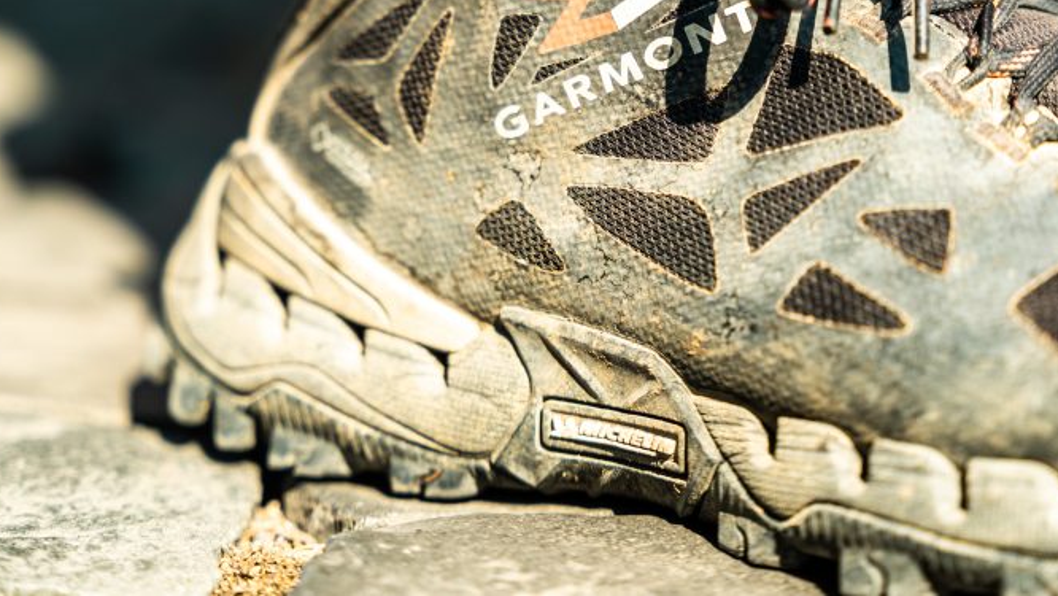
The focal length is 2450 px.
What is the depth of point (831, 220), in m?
0.466
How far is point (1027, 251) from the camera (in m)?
0.456
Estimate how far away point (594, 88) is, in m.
0.484
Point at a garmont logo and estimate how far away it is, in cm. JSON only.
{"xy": [621, 72], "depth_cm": 48.2}
